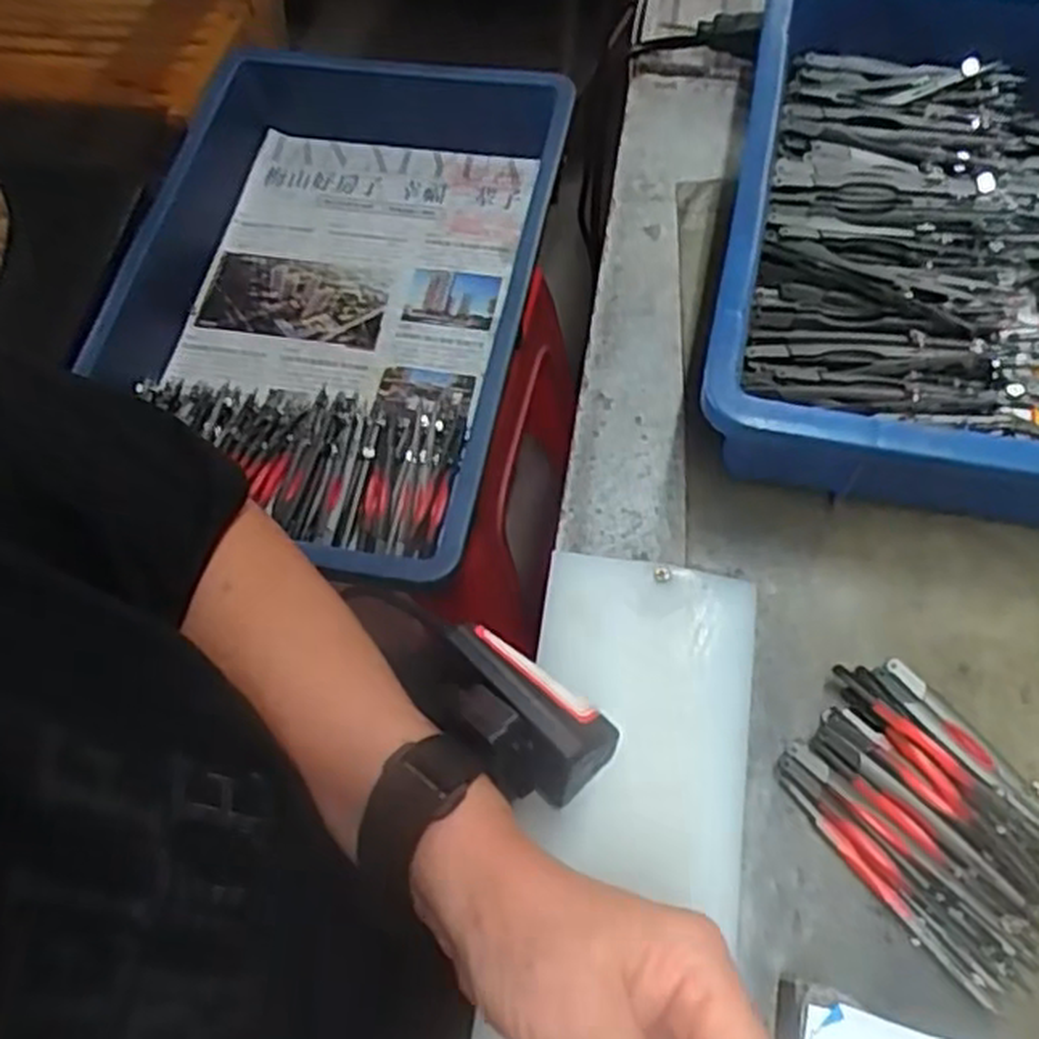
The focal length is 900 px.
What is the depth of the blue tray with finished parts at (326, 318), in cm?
66.6
